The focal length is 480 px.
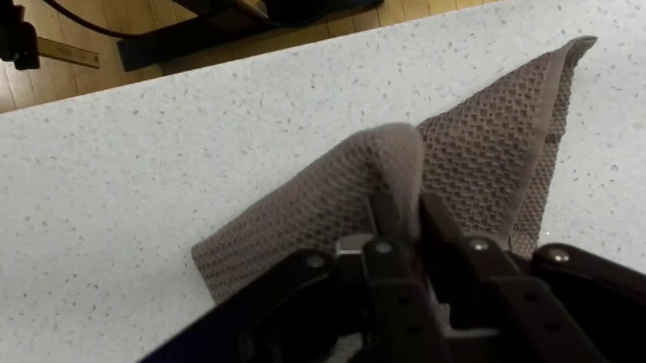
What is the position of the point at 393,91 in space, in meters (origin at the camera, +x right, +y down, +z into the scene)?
(0.040, -0.052, 0.275)

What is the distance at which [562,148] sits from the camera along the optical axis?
0.893 ft

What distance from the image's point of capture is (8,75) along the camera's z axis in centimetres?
120.4

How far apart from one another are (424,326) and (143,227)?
0.821 ft

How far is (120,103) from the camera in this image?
0.954 feet

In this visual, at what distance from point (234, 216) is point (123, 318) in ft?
0.338

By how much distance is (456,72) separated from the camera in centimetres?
27.1

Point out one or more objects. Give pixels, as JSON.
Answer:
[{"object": "towel", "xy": [483, 135]}]

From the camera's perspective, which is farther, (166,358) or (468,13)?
(468,13)

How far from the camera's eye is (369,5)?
1091 mm

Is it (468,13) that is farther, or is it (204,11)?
(204,11)

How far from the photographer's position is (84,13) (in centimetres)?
116.1

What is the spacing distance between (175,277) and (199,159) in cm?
7.8

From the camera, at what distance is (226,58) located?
113.8cm

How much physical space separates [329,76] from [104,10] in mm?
1090

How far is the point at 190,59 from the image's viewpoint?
1147 millimetres

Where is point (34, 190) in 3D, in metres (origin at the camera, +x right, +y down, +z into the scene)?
(-0.185, 0.005, 0.304)

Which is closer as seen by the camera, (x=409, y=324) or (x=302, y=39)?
(x=409, y=324)
